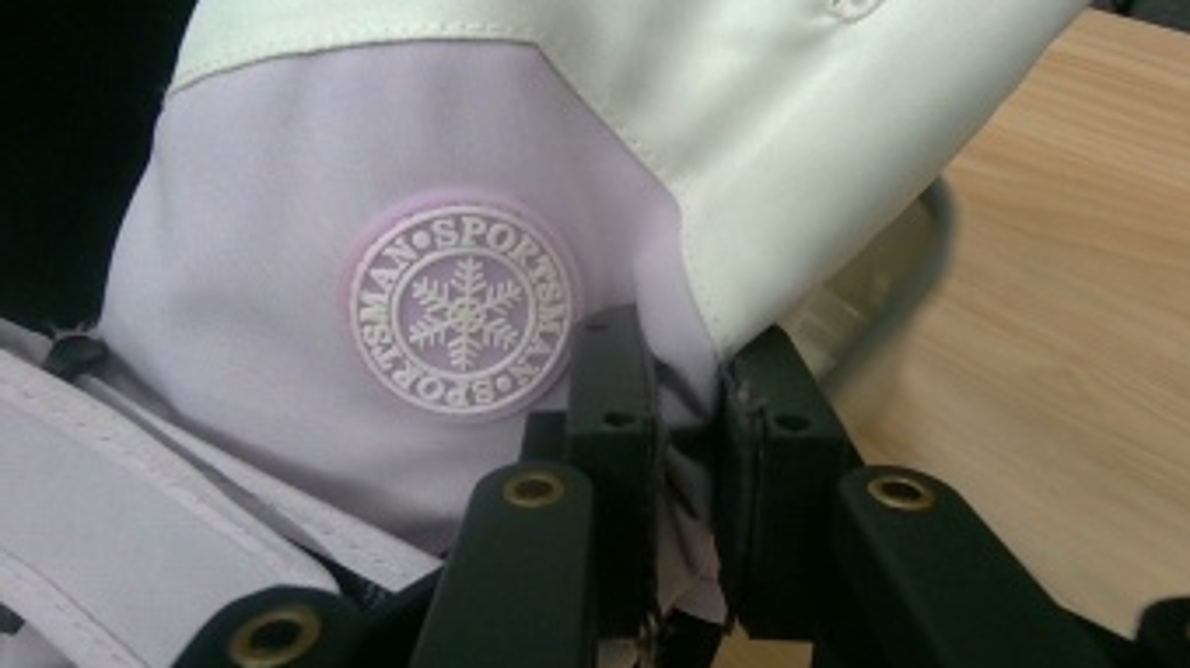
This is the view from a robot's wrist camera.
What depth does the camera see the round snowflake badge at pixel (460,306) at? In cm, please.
The estimated depth of the round snowflake badge at pixel (460,306) from the camera is 8.6 centimeters.
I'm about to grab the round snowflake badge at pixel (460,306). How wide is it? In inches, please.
Measured across, the round snowflake badge at pixel (460,306) comes to 1.0 inches.
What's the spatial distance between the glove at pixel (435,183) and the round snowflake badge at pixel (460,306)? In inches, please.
The round snowflake badge at pixel (460,306) lies at a distance from the glove at pixel (435,183) of about 0.5 inches.
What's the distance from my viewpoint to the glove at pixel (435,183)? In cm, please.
The distance between the lens and the glove at pixel (435,183) is 8.4 centimeters.
